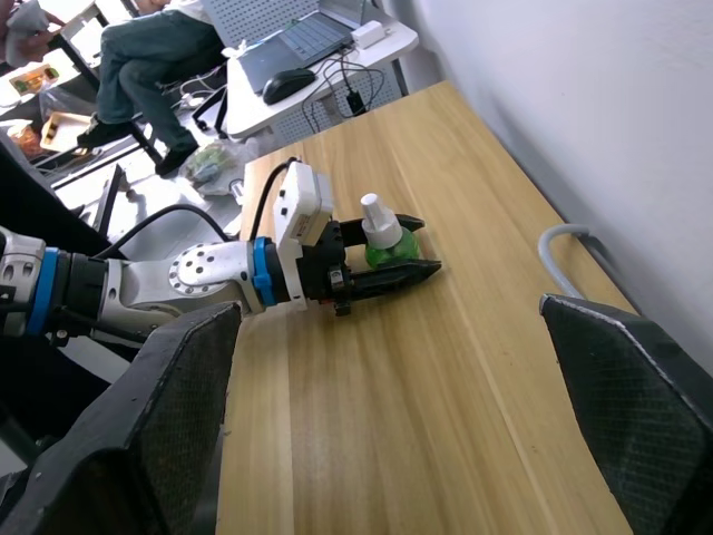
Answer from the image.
[request] Is the distance from the camera to the bottle at (383,237) greater than the distance to the laptop at (306,39)?
[reply] no
[request] Quick sanity check: the black computer mouse at (287,80) more than 1.5 m out from the camera?
[reply] no
[request] How far from the camera would you say point (10,260) is?
[reply] 0.283 m
[request] Guess how far point (578,496) is from the lens.
[reply] 0.229 m
[request] Pick the nearer of point (526,288) and point (237,307).
[reply] point (237,307)
[request] What's the depth to point (253,20)?
[reply] 1.233 m
[request] How far is point (413,192) from where the picture was taken?
[reply] 0.450 m
